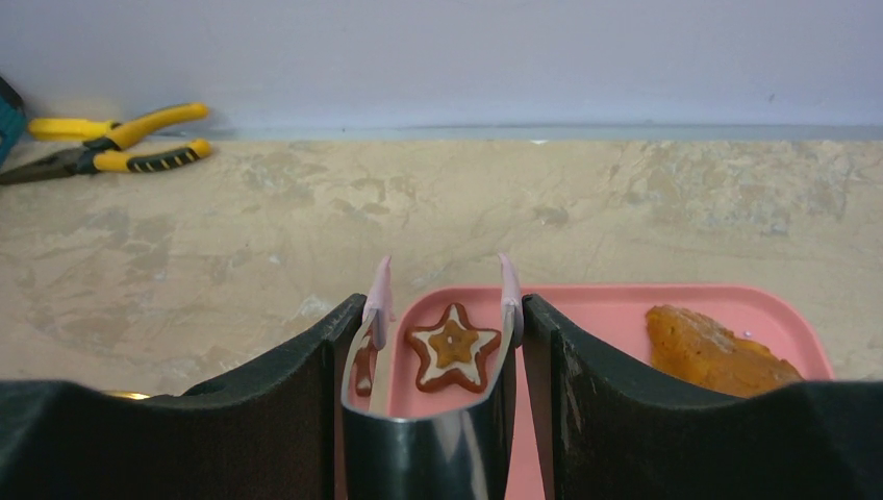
Q: To centre the orange pastry @ (713,349) in a zoomed-in view, which direction should the image itself be dragged, left or right?
A: Left
Q: Suppose someone rolled the orange pastry @ (713,349) directly at the star biscuit @ (452,347). Would it head toward the left or right of the photo?
A: Left
Q: Suppose you stand behind the camera facing the same way. Which shoulder, right or left, is the pink tray @ (604,313) farther from?
A: Left
